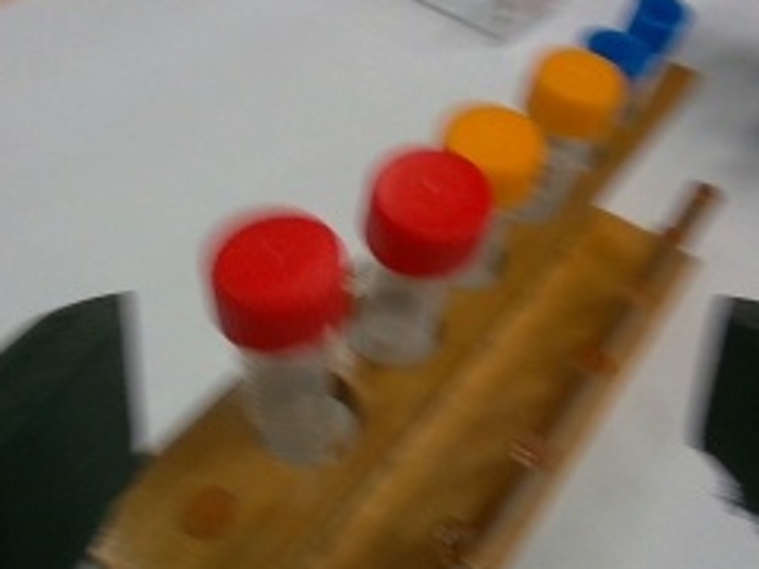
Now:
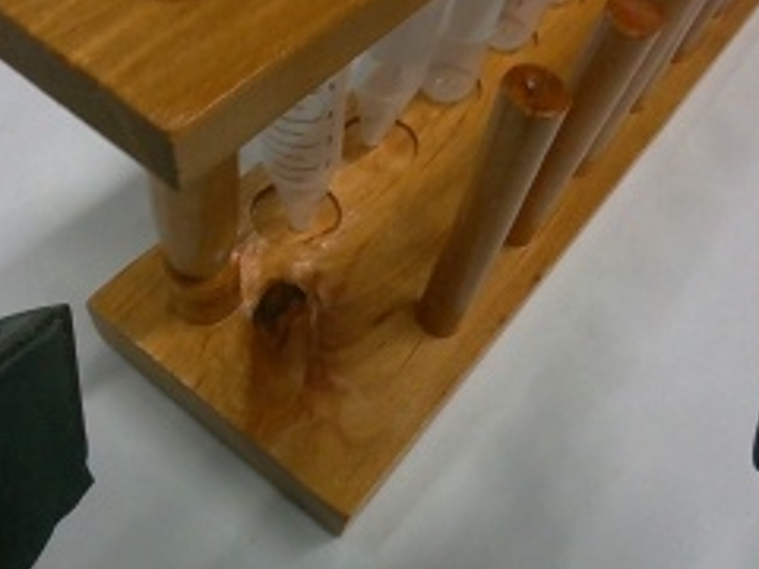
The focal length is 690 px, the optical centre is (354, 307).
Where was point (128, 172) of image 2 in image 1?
hidden
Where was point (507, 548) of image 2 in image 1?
out of view
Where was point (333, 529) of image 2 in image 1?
out of view
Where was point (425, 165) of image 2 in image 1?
[399, 487]
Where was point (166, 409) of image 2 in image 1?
out of view
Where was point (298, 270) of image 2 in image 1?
out of view
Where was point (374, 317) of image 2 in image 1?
out of view
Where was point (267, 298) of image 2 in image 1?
out of view
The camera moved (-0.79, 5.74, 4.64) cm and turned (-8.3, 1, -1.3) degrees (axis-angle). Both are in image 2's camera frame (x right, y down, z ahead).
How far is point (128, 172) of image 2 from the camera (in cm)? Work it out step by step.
Same point in image 1: hidden, so can't triangulate
Depth ≈ 17.5 cm
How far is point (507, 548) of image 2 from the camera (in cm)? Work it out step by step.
Same point in image 1: out of view, so can't triangulate
Depth ≈ 13.5 cm
